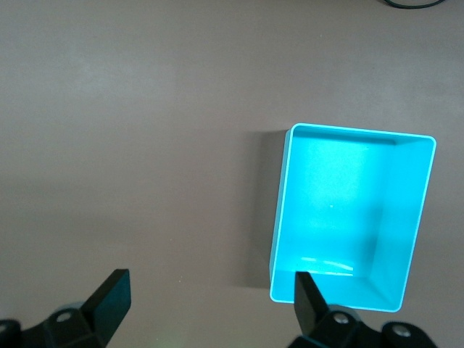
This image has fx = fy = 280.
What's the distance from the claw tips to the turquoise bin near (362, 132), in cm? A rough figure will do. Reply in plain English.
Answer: It's 40 centimeters.
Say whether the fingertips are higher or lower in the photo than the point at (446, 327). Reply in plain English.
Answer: The fingertips are higher in the photo.
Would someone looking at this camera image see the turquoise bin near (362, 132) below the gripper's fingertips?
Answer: No.
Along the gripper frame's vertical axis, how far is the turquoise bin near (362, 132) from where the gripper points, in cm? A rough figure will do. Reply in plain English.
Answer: The gripper should go 10 centimeters up.
